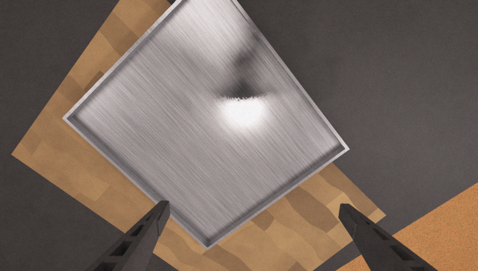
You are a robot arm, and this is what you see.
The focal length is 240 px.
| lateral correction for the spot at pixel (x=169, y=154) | left: 9.3 cm |
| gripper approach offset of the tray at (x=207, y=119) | 15.3 cm |
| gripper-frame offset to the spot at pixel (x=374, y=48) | right: 13.6 cm, then up: 9.7 cm, then forward: 15.4 cm |
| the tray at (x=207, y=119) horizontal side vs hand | left |
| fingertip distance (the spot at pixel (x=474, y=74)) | 30.4 cm |
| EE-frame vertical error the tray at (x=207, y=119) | up: 2.0 cm |
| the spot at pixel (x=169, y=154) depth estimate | 28.9 cm |
